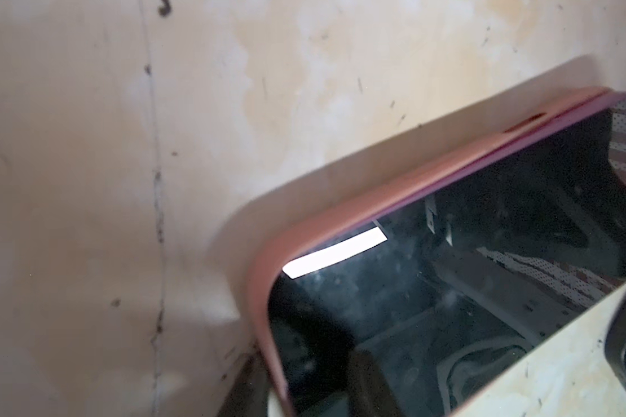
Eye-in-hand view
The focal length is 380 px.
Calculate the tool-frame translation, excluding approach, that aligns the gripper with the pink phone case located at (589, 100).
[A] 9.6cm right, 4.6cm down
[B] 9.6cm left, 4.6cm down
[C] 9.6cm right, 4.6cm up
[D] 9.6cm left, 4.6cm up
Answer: C
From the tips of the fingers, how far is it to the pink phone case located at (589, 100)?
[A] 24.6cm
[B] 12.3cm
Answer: B
